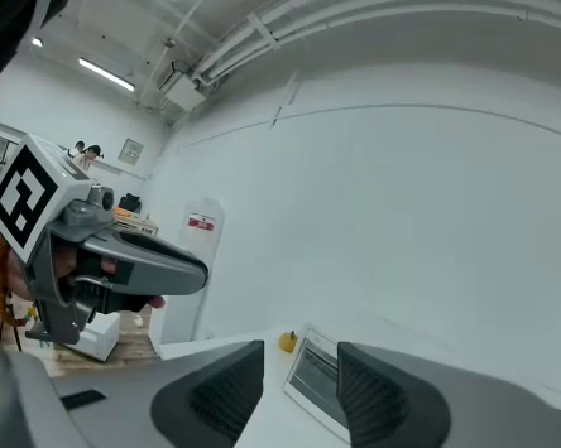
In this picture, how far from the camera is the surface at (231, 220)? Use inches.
58.4 in or so.
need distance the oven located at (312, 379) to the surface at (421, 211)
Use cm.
About 74.6 cm, straight-line.
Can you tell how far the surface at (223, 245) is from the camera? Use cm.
Close to 146.4 cm.
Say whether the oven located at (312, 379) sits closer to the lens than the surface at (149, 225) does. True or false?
true
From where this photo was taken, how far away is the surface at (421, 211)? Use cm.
About 67.6 cm.
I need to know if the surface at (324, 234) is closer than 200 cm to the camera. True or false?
true
